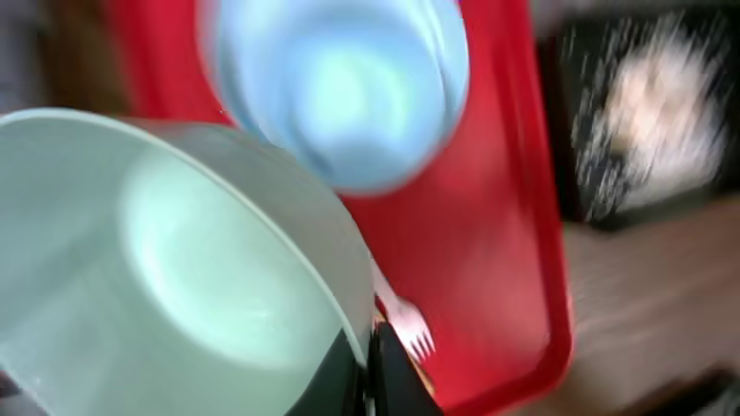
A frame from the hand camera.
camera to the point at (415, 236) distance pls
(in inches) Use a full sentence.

Seen from the camera, the point at (415, 236) lies at a depth of 11.8 in.

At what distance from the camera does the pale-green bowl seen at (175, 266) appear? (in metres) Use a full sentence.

In camera coordinates, the pale-green bowl seen at (175, 266) has a depth of 0.131 m.

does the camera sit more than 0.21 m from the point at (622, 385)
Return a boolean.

true

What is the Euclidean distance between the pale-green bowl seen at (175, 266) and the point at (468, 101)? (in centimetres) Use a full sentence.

The vector from the pale-green bowl seen at (175, 266) to the point at (468, 101) has a length of 25.7 cm.

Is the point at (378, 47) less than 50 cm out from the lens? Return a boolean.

true

